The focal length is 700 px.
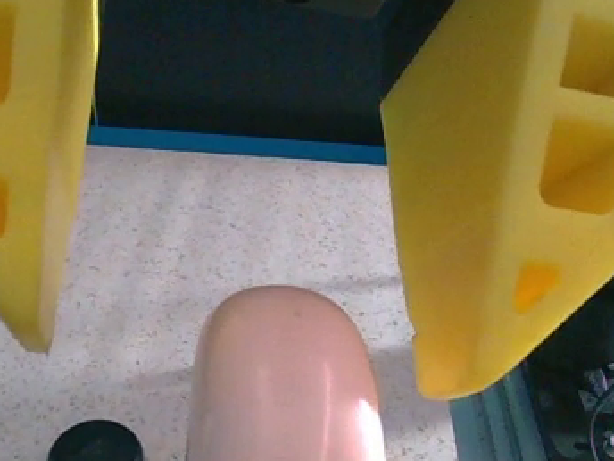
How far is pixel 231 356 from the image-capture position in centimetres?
6.7

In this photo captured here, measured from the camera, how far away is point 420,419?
1.330 ft

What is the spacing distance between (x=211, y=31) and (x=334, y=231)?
0.247 meters

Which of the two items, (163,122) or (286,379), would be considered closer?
(286,379)

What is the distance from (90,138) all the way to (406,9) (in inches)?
25.21

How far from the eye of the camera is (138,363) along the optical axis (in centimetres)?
42.9

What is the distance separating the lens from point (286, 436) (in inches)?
2.40

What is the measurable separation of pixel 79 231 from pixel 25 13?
1.681 feet

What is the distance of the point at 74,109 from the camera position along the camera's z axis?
0.260 feet

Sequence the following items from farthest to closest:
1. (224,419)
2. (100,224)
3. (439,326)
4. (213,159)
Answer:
(213,159), (100,224), (439,326), (224,419)

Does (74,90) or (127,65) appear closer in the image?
(74,90)

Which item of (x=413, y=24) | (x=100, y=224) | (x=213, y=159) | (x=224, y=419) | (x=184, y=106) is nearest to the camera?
(x=224, y=419)

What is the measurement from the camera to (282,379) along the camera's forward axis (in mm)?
65

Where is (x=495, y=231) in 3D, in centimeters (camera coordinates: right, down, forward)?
(2.0, 0.0, 7.7)

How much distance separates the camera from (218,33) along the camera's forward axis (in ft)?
2.240

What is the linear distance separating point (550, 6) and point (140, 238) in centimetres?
49.8

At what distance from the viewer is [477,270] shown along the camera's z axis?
0.079 m

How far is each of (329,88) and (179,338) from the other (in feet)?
1.134

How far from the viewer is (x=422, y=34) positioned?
11.2 centimetres

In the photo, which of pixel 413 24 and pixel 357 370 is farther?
pixel 413 24

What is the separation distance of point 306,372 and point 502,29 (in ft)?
0.154

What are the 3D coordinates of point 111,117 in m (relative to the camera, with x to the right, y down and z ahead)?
(-0.206, -0.118, 0.732)

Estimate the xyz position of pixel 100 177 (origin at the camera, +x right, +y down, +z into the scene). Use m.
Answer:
(-0.187, -0.047, 0.628)
